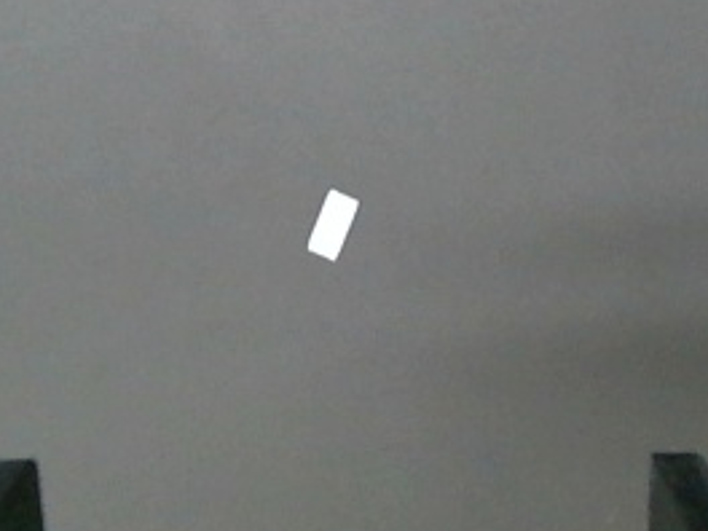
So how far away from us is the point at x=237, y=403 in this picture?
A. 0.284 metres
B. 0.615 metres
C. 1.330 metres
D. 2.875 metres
B
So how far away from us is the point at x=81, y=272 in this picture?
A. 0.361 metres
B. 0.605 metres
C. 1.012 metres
B
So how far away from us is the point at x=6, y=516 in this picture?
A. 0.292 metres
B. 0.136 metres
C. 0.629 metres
B
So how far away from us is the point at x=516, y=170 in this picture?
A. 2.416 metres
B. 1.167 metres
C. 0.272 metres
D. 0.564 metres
D
